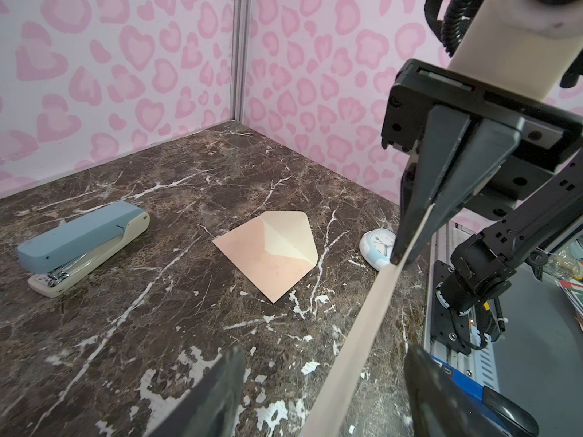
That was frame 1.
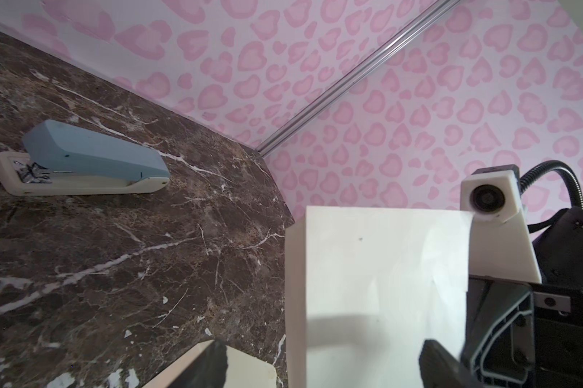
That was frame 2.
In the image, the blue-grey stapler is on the left.
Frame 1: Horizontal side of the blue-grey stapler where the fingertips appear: right
